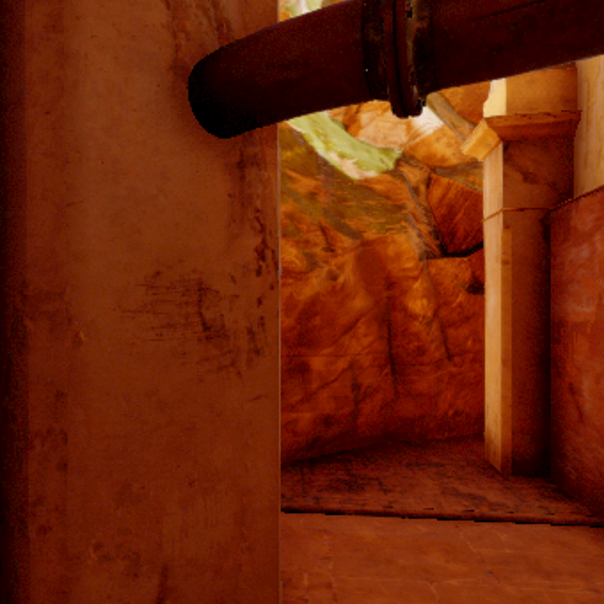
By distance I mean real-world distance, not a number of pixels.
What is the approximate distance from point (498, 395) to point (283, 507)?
167 inches

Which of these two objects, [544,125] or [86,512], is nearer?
[86,512]

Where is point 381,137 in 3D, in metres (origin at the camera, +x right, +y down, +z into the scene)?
(1.69, -3.81, 13.79)

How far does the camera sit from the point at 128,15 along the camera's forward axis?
3.16 meters

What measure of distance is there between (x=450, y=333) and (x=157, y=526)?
31.8ft

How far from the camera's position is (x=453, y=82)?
9.80ft

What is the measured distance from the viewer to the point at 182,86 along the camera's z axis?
11.3 feet

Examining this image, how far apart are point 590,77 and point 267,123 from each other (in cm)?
721

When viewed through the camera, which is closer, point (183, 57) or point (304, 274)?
point (183, 57)

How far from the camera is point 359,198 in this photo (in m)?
11.7

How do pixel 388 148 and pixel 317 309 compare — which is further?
pixel 388 148

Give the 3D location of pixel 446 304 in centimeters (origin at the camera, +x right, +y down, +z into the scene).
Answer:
(279, 6, 1219)

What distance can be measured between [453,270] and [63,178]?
1041cm

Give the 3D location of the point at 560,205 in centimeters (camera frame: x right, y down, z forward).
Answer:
(361, -140, 906)

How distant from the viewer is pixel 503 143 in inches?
376

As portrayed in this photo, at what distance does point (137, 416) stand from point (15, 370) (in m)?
0.74

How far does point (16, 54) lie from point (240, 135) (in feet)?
4.79

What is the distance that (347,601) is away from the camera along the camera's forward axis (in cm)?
525

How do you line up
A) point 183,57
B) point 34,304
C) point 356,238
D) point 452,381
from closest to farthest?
point 34,304
point 183,57
point 356,238
point 452,381

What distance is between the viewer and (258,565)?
3.89 metres

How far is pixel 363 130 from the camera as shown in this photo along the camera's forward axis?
13626 millimetres

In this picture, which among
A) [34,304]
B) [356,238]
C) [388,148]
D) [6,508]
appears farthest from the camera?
[388,148]

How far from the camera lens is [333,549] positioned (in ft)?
20.8
